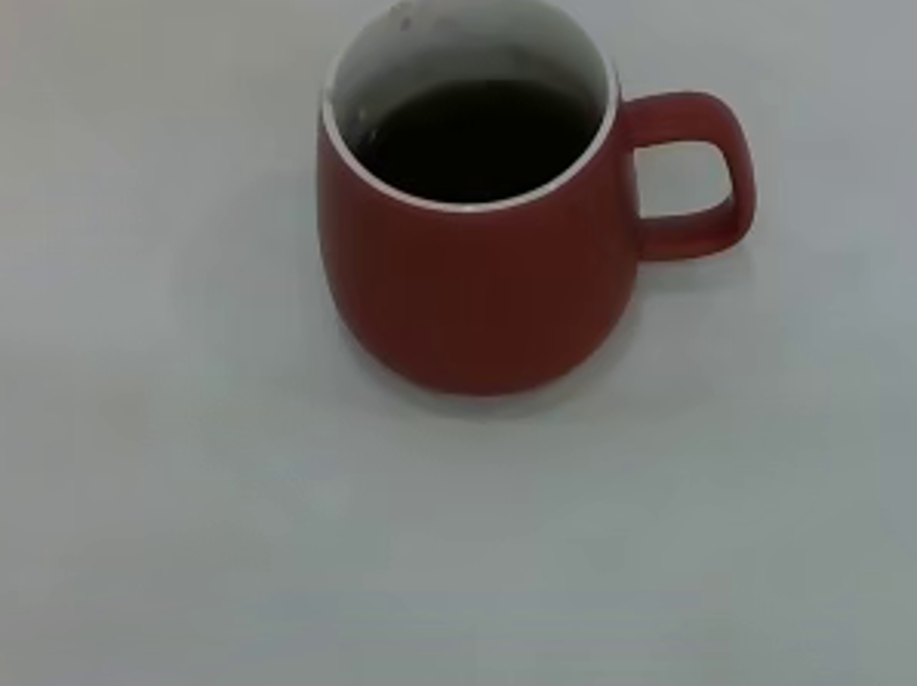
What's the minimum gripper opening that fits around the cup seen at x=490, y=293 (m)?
0.106
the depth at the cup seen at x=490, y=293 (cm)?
51.4
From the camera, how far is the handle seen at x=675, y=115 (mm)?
524
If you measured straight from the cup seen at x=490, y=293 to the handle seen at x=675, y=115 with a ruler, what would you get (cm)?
7.3
